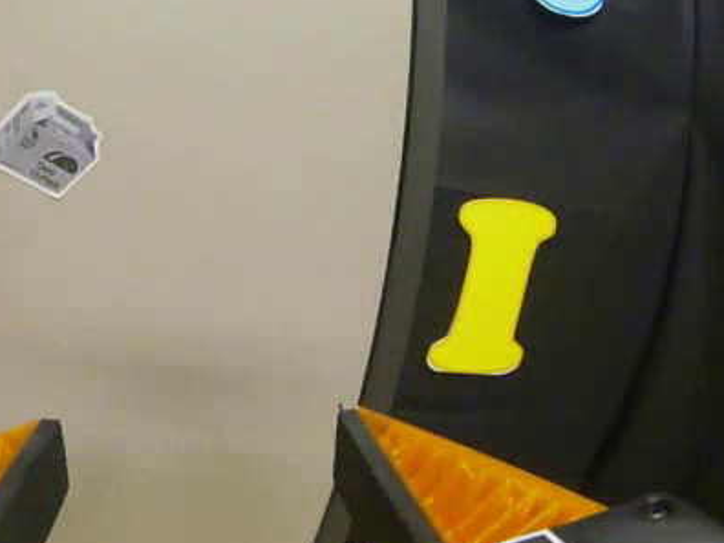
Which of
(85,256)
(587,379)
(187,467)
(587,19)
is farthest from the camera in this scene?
(587,379)

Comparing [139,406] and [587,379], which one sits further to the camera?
[587,379]

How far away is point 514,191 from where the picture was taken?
0.882 metres

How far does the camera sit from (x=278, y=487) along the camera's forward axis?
1.022ft

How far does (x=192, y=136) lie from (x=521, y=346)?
2.636ft

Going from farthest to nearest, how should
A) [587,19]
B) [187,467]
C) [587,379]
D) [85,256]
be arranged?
[587,379], [587,19], [187,467], [85,256]

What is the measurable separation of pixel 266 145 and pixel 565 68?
750 mm

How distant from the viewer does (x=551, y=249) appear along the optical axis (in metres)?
0.909

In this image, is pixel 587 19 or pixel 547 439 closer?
pixel 587 19

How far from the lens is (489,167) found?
0.869 m

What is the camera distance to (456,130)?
85.1 cm

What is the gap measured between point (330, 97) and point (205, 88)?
5.9 centimetres

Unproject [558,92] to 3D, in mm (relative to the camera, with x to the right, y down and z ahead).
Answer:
(326, -295, 852)

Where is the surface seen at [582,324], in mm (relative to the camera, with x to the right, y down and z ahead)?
(378, 114, 946)

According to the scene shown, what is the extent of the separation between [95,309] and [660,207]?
92.4cm

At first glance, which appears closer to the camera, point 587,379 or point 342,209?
point 342,209

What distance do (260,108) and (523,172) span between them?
0.692 meters

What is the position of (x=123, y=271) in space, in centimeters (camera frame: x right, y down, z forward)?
(-11.2, 0.2, 26.1)

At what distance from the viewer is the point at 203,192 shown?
26.1 cm

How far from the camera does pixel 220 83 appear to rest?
0.822 feet

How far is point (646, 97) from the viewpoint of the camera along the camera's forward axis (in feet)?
2.841

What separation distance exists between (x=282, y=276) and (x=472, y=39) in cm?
70.4

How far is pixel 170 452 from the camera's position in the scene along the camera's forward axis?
29.2 cm
